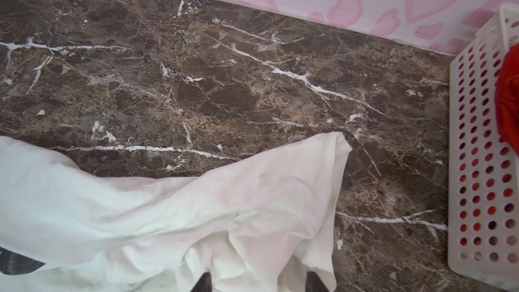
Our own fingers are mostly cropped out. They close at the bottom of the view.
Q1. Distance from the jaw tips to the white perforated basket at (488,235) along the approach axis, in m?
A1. Roughly 0.094 metres

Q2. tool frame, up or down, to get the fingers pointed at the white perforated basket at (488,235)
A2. Down

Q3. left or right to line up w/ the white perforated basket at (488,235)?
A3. Right

